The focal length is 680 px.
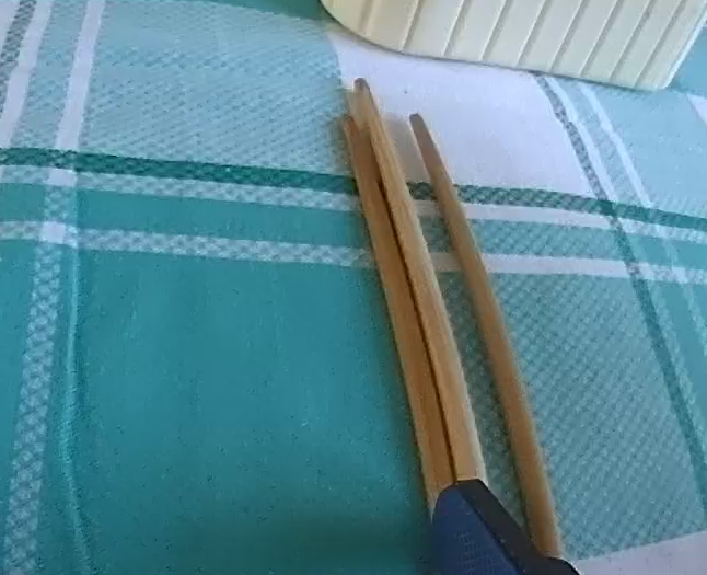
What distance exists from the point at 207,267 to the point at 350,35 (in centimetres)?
10.9

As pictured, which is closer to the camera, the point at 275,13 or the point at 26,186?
the point at 26,186

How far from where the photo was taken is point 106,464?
0.366 feet

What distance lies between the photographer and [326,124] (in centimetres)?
18.1

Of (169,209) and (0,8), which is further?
(0,8)

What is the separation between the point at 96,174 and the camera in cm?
14.8

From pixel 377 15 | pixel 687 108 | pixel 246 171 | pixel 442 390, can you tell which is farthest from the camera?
pixel 687 108

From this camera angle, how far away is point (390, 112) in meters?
0.19

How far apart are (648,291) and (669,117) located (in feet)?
0.35

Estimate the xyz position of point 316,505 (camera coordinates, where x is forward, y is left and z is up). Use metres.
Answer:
(0.120, 0.005, -0.040)

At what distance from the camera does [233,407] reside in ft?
0.41

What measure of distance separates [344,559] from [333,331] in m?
0.05

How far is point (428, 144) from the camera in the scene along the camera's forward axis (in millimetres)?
184

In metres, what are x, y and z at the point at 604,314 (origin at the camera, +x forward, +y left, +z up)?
(0.171, -0.067, -0.007)

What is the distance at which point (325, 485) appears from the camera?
0.402ft

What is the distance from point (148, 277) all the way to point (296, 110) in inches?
2.75

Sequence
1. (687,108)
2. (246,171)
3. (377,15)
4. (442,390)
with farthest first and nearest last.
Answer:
(687,108)
(377,15)
(246,171)
(442,390)

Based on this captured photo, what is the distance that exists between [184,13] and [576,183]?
13.1cm

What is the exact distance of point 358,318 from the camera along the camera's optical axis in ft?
0.48

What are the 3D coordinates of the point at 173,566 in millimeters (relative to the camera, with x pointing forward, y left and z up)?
(105, 28, -48)

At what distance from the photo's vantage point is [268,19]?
0.671 ft

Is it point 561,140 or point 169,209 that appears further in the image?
point 561,140
